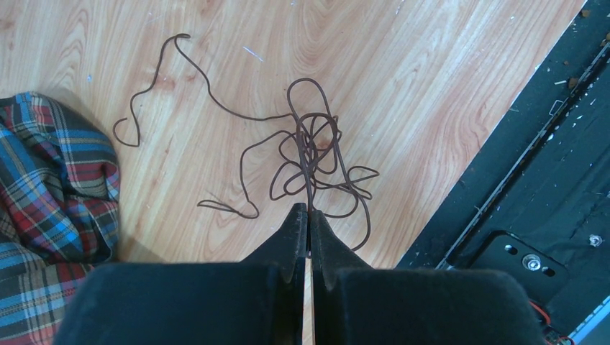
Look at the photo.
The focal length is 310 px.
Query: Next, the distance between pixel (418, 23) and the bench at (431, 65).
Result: I'd say 3.5 cm.
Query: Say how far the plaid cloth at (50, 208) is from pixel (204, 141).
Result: I get 15.0 cm.
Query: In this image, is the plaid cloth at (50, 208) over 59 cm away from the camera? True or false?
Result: False
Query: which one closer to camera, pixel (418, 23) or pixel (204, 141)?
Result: Pixel (418, 23) is closer.
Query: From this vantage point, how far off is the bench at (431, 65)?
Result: 25.3 cm or so.
